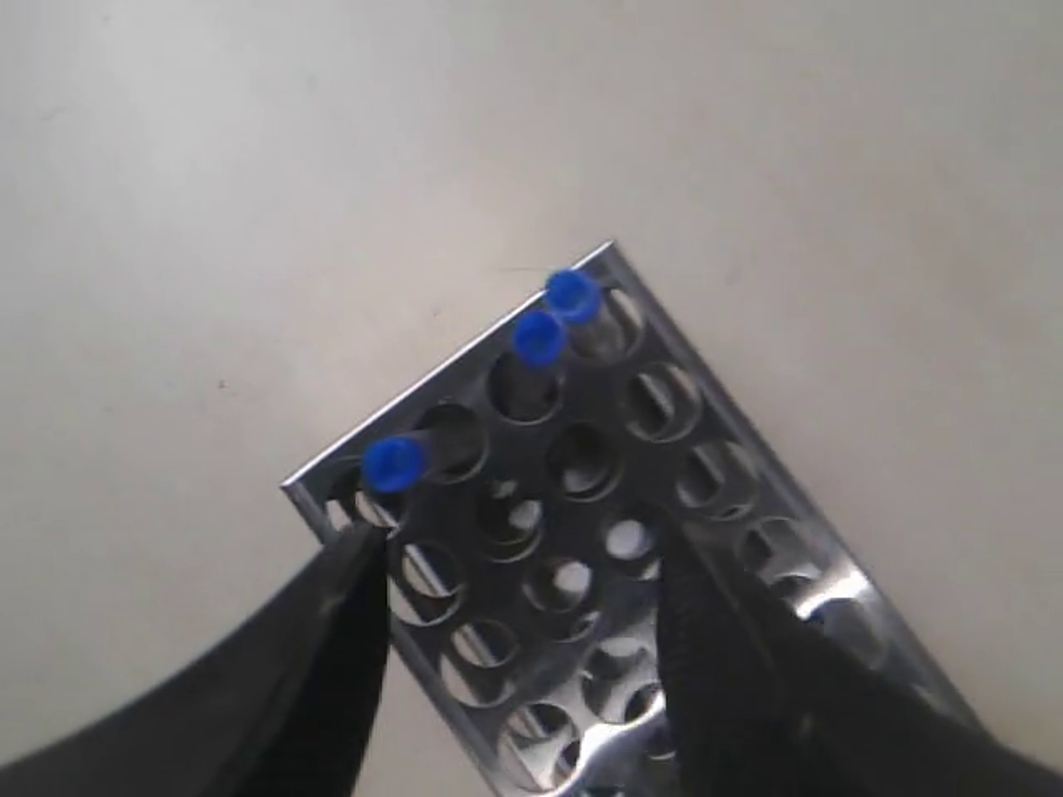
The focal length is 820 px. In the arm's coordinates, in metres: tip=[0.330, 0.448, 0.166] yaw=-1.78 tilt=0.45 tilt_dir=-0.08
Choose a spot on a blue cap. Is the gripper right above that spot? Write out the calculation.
Blue cap: pixel (392, 460)
Going straight down, the gripper lands at: (542, 517)
Offset right in the image ≈ -0.034 m
Offset up in the image ≈ 0.015 m
Image right, in the arm's axes = (cos(yaw), sin(yaw)) = (cos(-1.78), sin(-1.78)) = (-0.208, -0.978)
Image up, in the arm's axes = (-sin(yaw), cos(yaw)) = (0.978, -0.208)
Move = offset right × image right + offset up × image up = -0.034 × (-0.208, -0.978) + 0.015 × (0.978, -0.208) = (0.022, 0.030) m
Goal = tip + move = (0.330, 0.448) + (0.022, 0.030) = (0.352, 0.478) m
Distance to move = √(0.022² + 0.030²) = 0.037 m
Lined up (within 0.02 m)? 0.037 ≥ 0.02, so no
